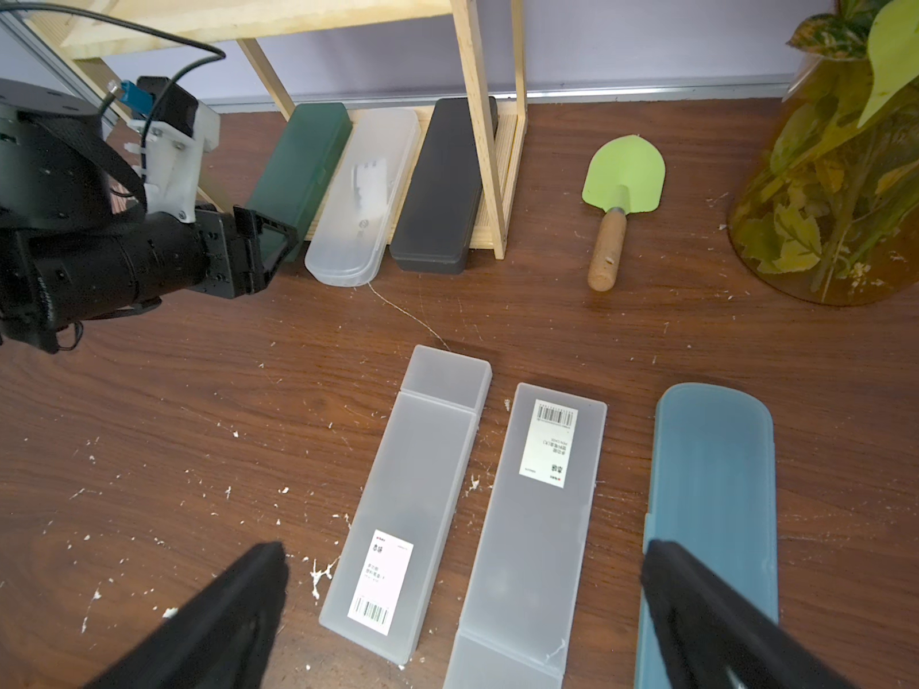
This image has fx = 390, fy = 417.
The green trowel at column 625, row 178: left or right of the hand? Tell me briefly.
That's right.
vertical gripper-frame offset to the dark green case at column 292, row 188? Roughly is fine. Tell me briefly.
A correction of 4 centimeters up.
Please say if the dark green case at column 292, row 188 is on the left or right of the tool. Tell me briefly.
Confirmed: left.
